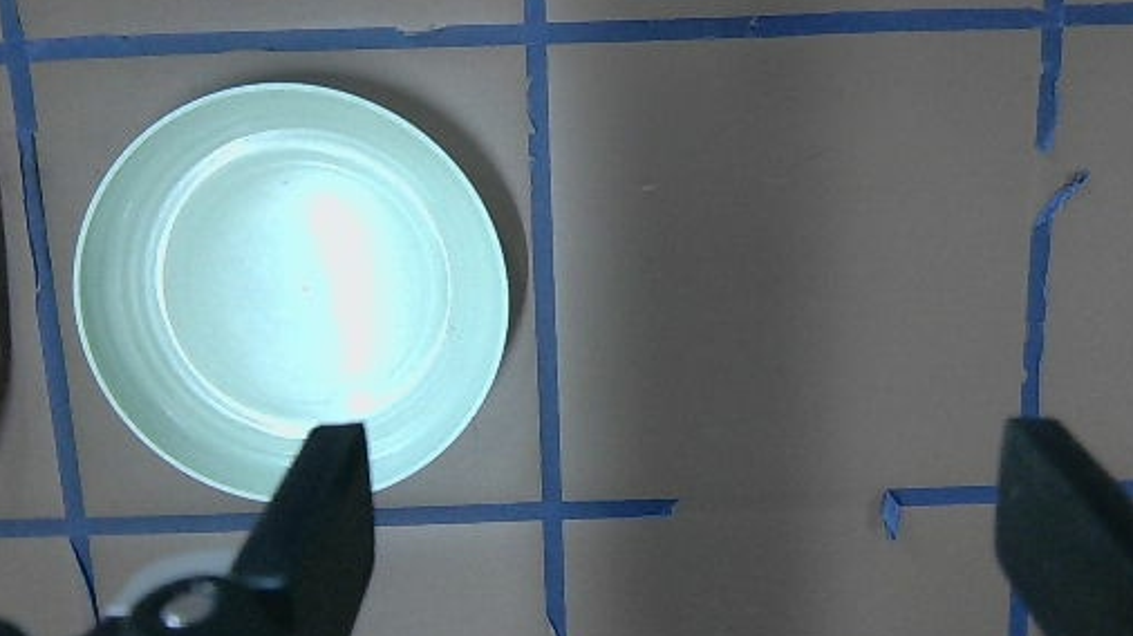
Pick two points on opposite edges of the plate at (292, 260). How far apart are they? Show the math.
Real size: about 19.8 cm
Opposite edges: (75, 306), (505, 271)
Size in pixels = sqrt((505 - 75)^2 + (306 - 271)^2) = 431 px
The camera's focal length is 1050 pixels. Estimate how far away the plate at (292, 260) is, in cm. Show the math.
Depth = focal length * real size / size in pixels = 1050 * 19.8 / 431 = 48.2 cm
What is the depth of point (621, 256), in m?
0.502
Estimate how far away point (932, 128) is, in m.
0.492
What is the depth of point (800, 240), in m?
0.501
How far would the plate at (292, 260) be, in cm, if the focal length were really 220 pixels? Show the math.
Depth = focal length * real size / size in pixels = 220 * 19.8 / 431 = 10.1 cm
